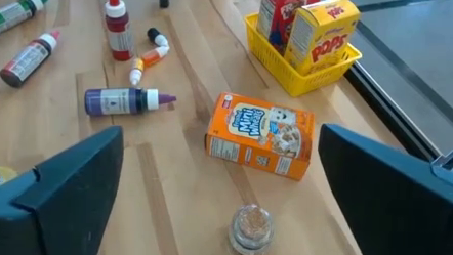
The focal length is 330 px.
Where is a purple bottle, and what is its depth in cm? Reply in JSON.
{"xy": [110, 101], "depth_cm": 43.4}
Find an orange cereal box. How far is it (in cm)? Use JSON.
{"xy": [259, 135], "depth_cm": 38.9}
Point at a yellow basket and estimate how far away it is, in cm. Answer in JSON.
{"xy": [296, 83], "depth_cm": 46.3}
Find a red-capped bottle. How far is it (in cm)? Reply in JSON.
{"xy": [121, 42], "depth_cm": 50.7}
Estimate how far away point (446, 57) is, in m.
1.868
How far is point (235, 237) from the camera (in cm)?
31.2
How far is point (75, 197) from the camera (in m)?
0.072
